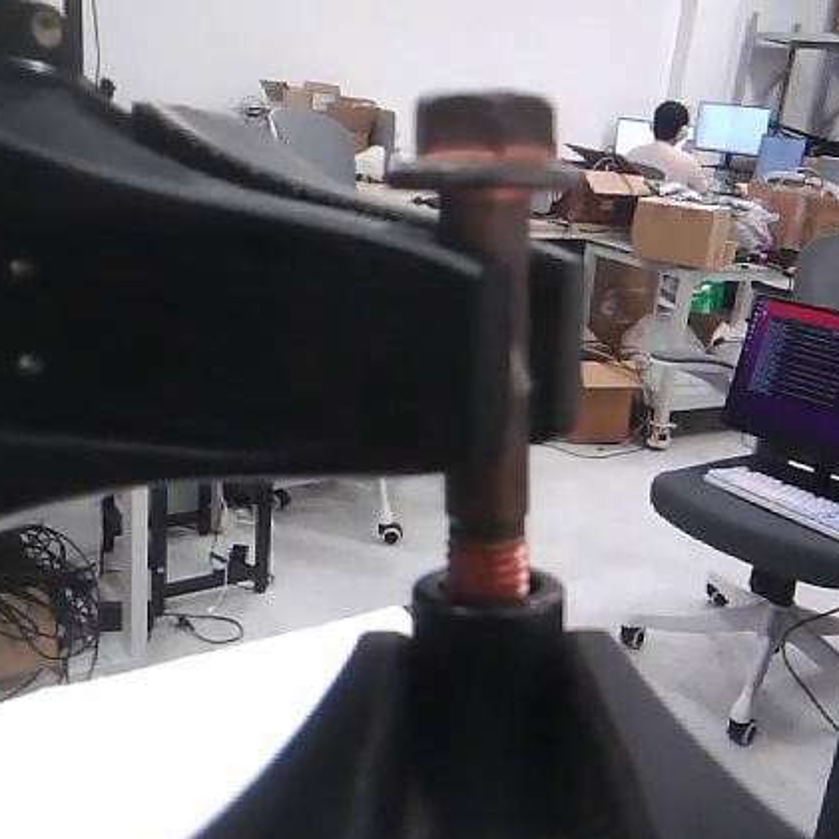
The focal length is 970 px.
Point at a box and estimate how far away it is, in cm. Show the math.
Pixel: (684, 234)
Edge pixels: (634, 227), (727, 239)
Apparent span = √((727 - 634)² + (239 - 227)²) = 94 px
True span ≈ 31.9 cm
Depth = focal length · true span / apparent span = 970 · 31.9 / 94 = 329.2 cm
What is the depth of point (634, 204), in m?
3.52
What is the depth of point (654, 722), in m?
0.09
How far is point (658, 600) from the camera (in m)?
2.39
